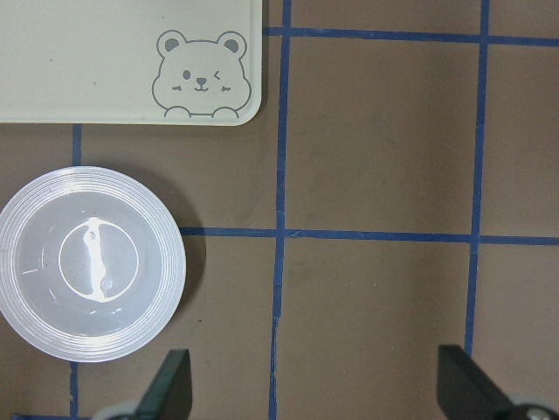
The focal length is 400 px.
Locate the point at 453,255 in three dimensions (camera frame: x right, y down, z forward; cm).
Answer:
(20.8, 5.9, 49.8)

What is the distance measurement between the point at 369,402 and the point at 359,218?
0.759 ft

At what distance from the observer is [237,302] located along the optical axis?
0.49 m

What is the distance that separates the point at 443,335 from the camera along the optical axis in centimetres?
50.3

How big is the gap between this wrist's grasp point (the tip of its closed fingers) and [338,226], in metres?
0.34

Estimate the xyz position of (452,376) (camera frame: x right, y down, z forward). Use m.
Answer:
(0.056, 0.057, 0.135)

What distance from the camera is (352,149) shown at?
0.49m

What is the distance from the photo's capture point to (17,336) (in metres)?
0.49

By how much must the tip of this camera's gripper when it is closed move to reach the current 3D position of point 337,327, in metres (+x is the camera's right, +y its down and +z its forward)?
(0.055, 0.089, 0.340)

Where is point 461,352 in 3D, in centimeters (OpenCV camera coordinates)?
(6.1, 5.0, 14.0)

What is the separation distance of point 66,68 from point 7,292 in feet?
0.88

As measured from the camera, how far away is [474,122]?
19.27 inches

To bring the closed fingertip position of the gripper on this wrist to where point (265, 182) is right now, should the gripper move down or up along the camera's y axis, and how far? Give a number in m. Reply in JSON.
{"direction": "up", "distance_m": 0.090}

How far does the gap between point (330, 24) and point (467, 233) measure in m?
0.30

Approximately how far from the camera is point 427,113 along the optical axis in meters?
0.49

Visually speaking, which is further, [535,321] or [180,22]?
[535,321]

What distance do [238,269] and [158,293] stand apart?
97 millimetres

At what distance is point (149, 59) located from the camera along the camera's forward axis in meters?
0.47

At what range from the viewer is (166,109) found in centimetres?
47.8

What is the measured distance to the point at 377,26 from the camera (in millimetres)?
481

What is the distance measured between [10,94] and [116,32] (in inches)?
5.72

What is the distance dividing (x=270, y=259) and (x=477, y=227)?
25.7cm

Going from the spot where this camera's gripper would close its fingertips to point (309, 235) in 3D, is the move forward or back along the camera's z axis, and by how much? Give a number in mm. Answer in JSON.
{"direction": "forward", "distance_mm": 333}

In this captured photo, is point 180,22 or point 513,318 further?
point 513,318
